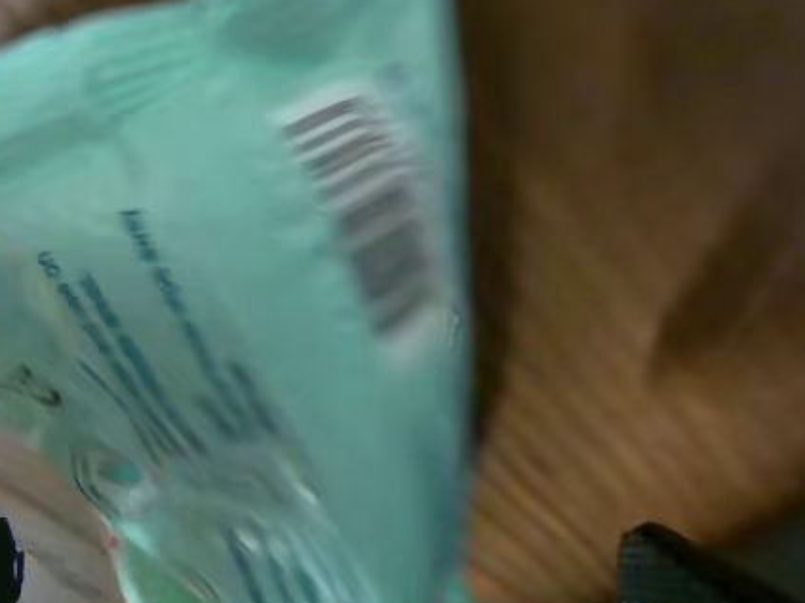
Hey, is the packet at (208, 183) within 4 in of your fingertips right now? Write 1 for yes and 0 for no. 1
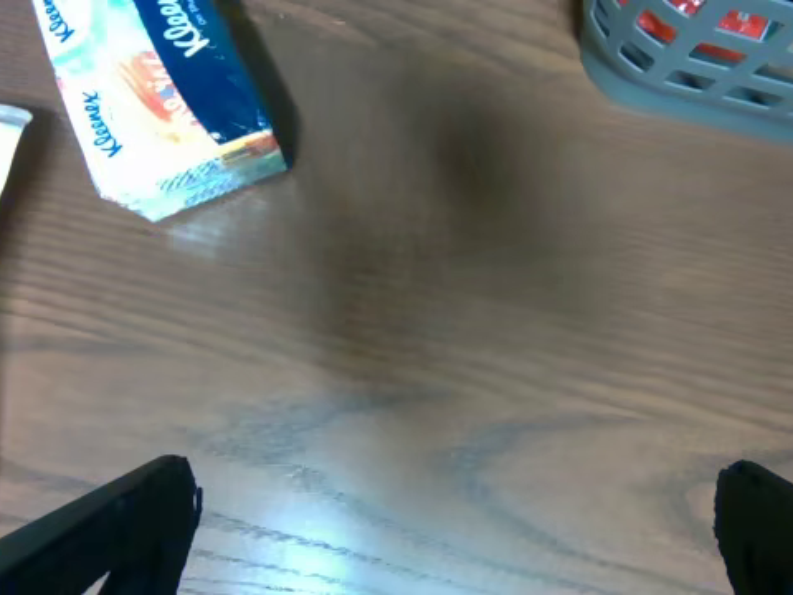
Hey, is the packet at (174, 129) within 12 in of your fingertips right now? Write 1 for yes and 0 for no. 1
